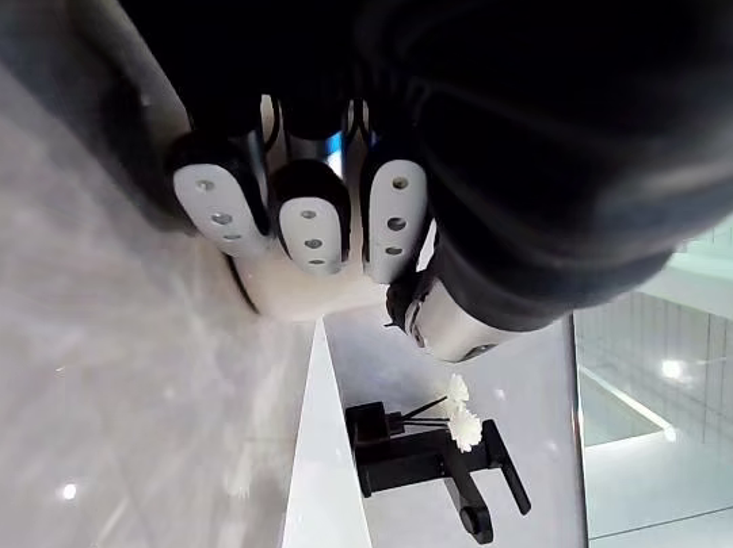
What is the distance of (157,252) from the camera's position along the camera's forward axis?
0.312ft

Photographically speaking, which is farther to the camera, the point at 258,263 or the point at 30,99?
the point at 258,263

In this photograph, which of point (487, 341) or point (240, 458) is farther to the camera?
point (240, 458)

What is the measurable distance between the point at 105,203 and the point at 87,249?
0.037ft

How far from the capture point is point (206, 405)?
11.0 centimetres

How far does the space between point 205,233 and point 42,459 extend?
0.058m

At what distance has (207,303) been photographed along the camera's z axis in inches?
4.63

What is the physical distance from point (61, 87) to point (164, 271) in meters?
0.041

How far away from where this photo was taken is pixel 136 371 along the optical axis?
0.084m

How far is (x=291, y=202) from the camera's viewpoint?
0.089m

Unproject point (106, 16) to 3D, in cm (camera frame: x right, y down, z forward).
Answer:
(-5.5, -5.4, 8.7)

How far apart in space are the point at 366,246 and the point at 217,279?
5.0 cm

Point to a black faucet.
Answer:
(431, 467)

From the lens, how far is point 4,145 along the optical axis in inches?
2.36

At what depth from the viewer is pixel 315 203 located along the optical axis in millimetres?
90

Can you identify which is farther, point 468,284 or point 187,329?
point 187,329

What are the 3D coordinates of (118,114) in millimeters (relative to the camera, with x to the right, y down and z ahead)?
(-53, -34, 88)

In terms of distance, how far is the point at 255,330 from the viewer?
0.501 feet
